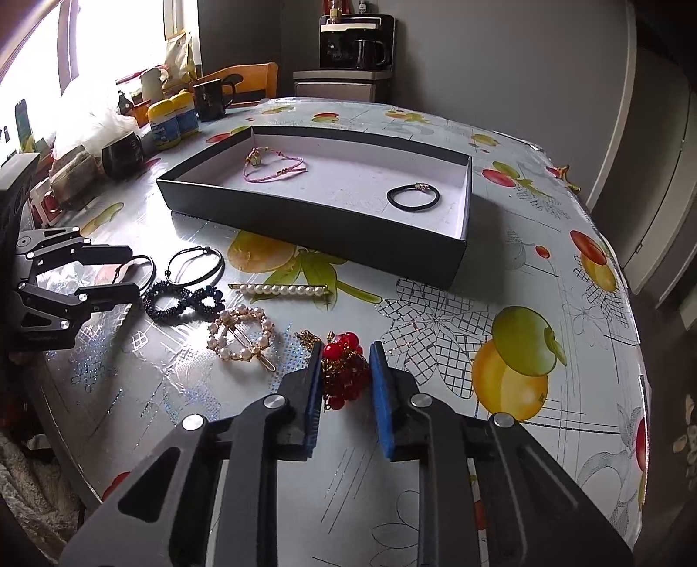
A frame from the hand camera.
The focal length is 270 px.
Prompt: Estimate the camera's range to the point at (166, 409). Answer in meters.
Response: 0.113 m

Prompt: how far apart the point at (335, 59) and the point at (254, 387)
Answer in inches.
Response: 62.4 in

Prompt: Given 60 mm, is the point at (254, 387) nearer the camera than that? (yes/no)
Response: No

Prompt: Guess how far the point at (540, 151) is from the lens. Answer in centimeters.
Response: 44.8 cm

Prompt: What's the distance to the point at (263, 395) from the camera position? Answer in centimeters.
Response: 12.5 cm

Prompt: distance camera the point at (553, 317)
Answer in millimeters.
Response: 155 mm

